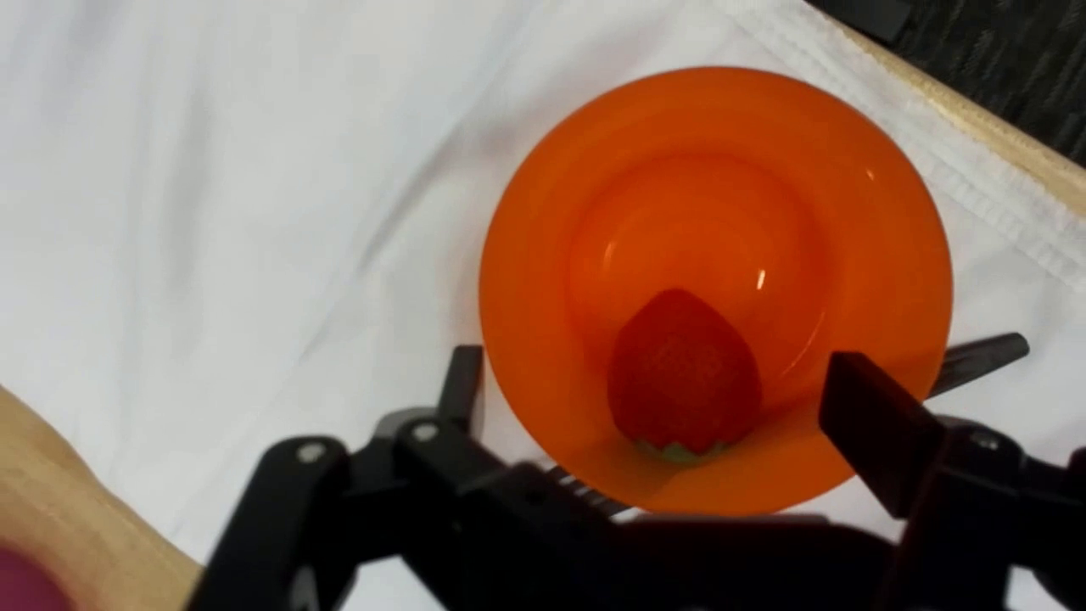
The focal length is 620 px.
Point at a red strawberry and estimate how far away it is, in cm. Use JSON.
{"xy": [684, 384], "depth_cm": 17.4}
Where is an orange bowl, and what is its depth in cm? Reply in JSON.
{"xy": [718, 187], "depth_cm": 18.6}
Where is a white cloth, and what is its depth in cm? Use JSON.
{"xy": [265, 149], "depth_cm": 23.2}
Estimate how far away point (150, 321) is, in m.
0.255
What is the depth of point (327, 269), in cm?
23.4
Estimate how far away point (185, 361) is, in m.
0.255
